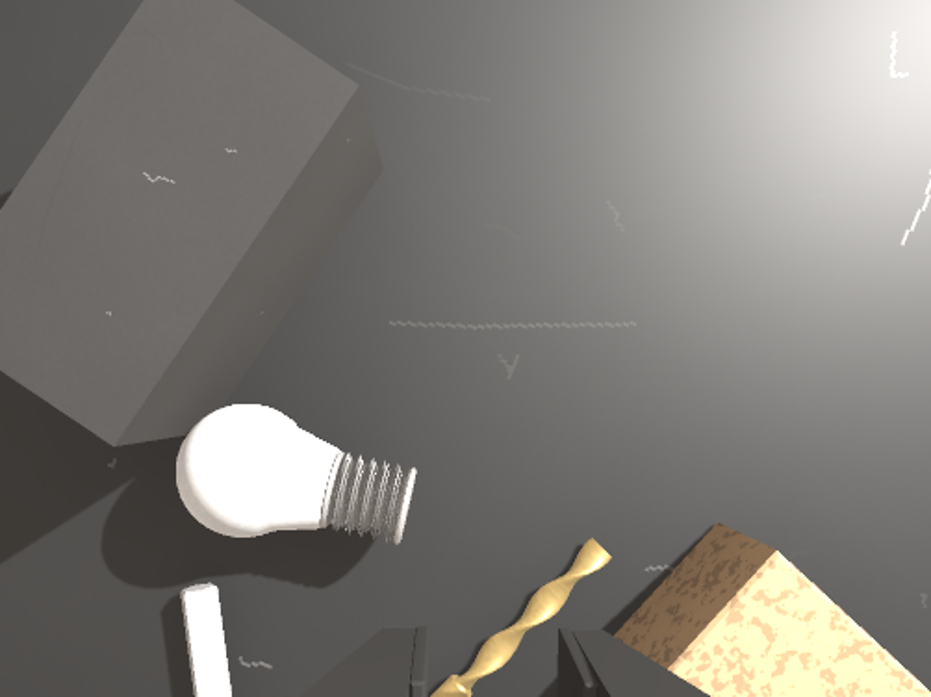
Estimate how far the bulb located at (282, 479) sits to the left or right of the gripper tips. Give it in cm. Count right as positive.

-4.1

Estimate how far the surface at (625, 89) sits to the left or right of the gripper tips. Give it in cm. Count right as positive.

3.3

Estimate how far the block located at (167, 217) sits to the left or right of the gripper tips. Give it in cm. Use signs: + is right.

-5.5

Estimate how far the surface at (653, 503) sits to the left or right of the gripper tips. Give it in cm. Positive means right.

3.9

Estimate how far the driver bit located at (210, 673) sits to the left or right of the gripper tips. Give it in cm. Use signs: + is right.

-6.1

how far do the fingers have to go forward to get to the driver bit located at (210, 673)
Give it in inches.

0.9

